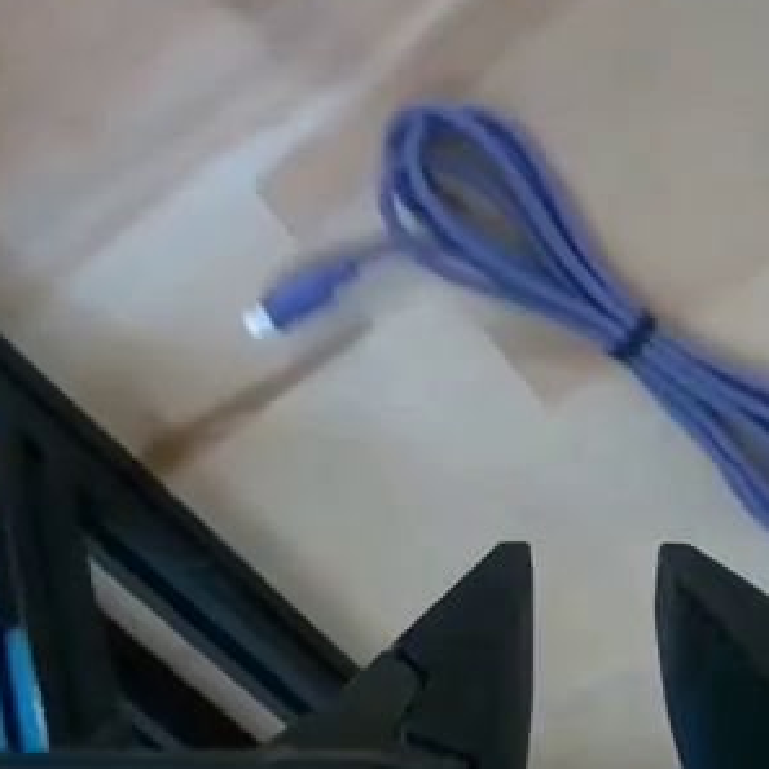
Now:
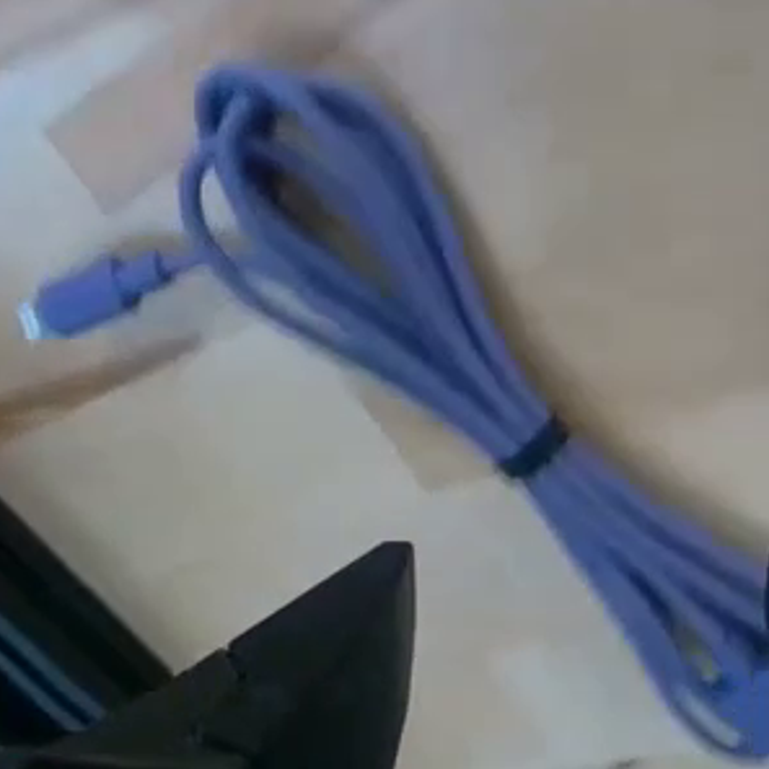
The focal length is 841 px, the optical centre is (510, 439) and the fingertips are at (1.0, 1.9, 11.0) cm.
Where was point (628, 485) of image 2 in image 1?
[704, 350]
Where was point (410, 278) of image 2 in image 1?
[540, 228]
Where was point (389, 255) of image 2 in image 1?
[523, 216]
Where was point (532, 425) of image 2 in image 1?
[632, 318]
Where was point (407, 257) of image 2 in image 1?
[538, 213]
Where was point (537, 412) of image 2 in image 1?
[633, 309]
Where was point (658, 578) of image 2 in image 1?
[739, 417]
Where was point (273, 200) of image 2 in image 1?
[439, 194]
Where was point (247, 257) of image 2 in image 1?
[426, 236]
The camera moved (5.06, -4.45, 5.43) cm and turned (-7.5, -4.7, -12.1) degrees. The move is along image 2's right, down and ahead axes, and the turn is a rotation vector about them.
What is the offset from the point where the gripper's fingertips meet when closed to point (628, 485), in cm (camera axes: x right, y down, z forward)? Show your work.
Same point in image 1: (704, 350)
Lens distortion: small
With the camera's turn undone = (704, 350) rotated by (7.5, 4.7, 12.1) degrees = (809, 286)
Disparity in y = 286 - 485 = -199 px
Pixels from centre = 286 - 439 = -153 px
Depth = (focal length * move down - pixels from centre * move ahead) / disparity = (841 * (-4.45) - (-153) * 5.43) / (-199) = (-3742.45 - (-830.79)) / (-199) = -2911.66 / (-199) = 14.6 cm
Right of the camera = (x - centre x) * depth / focal length = (628 - 510) * 14.6 / 841 = 2.0 cm
Down from the camera = (y - centre y) * depth / focal length = (485 - 439) * 14.6 / 841 = 0.8 cm
Offset = (right, down, depth) - fingertips = (2.0, 0.8, 14.6) - (1.0, 1.9, 11.0) = (1.0, -1.1, 3.6) cm
Is that point where the fingertips would close? no
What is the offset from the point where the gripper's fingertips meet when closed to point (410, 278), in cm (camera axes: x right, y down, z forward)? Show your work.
Same point in image 1: (540, 228)
Lens distortion: small
With the camera's turn undone = (540, 228) rotated by (7.5, 4.7, 12.1) degrees = (670, 124)
Disparity in x = 670 - 410 = 260 px
Pixels from centre = 670 - 510 = 160 px
Depth = (focal length * move right - pixels from centre * move ahead) / disparity = (841 * 5.06 - 160 * 5.43) / 260 = (4255.46 - 868.8) / 260 = 3386.66 / 260 = 13.0 cm
Right of the camera = (x - centre x) * depth / focal length = (410 - 510) * 13.0 / 841 = -1.5 cm
Down from the camera = (y - centre y) * depth / focal length = (278 - 439) * 13.0 / 841 = -2.5 cm
Offset = (right, down, depth) - fingertips = (-1.5, -2.5, 13.0) - (1.0, 1.9, 11.0) = (-2.5, -4.4, 2.0) cm
Is that point where the fingertips would close? no
